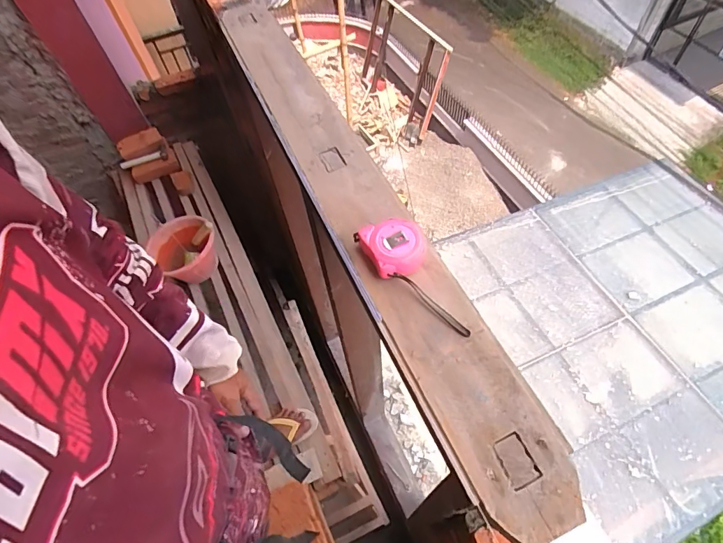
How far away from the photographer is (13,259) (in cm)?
20.3

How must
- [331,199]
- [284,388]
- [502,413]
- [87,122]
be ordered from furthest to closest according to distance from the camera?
[87,122]
[284,388]
[331,199]
[502,413]

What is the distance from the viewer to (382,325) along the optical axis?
0.586m

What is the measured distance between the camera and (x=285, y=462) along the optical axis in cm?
60.9

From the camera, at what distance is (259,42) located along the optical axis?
100.1 centimetres

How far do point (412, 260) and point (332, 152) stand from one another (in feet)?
0.969

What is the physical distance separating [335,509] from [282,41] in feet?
5.440

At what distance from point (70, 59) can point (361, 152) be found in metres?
1.767

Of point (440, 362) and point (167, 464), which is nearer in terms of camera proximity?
point (167, 464)

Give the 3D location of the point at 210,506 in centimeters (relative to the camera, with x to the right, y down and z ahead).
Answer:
(-12.2, 18.9, 34.0)

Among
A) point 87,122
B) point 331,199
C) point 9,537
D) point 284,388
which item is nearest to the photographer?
point 9,537

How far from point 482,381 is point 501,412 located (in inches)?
1.64

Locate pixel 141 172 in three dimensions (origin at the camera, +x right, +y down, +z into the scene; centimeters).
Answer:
(-104.2, -46.9, 200.7)

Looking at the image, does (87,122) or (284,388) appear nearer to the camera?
(284,388)

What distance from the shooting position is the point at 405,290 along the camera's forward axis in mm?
602

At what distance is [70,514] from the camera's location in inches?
8.05

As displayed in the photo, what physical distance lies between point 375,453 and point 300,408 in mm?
1387

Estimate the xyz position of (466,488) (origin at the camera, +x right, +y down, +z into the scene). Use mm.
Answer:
(116, 241, 471)

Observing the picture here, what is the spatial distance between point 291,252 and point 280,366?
1.502 meters

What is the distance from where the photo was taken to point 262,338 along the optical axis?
1.556m

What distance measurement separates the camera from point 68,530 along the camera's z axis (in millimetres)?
203

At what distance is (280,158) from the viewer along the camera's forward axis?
4.576 feet
